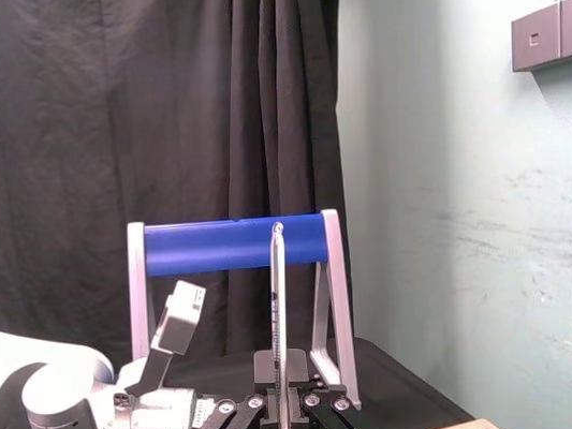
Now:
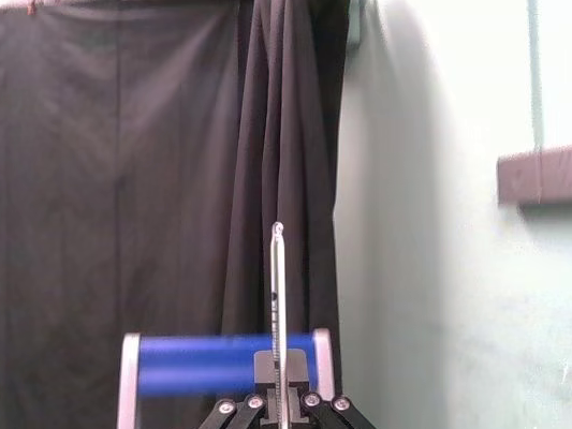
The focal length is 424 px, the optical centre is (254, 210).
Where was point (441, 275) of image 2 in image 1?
[449, 161]
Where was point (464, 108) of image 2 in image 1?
out of view
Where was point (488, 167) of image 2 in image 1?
[503, 31]
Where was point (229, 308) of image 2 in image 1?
[234, 213]
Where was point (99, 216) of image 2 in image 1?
[94, 132]
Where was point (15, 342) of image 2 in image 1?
[27, 264]
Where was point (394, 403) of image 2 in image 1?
[403, 296]
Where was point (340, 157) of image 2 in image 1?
[341, 55]
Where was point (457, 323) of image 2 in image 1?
[466, 207]
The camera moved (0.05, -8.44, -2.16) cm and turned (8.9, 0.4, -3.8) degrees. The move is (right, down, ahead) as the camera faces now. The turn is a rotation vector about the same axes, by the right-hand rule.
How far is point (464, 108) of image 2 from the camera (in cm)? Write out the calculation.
Match in image 1: out of view, so can't triangulate
Depth by eye ≈ 91.4 cm
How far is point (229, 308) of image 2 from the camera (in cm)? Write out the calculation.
Match in image 1: (234, 213)
Lens distortion: small
Without the rotation = (234, 213) rotated by (-8.9, -0.4, 3.8) degrees = (228, 278)
Shift in y = 278 − 308 = -30 px
Pixels from centre = 278 − 210 = 68 px
Depth = (focal length × move down − pixels from centre × move ahead) ÷ shift = (424 × (-8.44) − 68 × (-2.16)) ÷ (-30) = (-3578.56 − (-146.88)) ÷ (-30) = -3431.68 ÷ (-30) = 114.4 cm
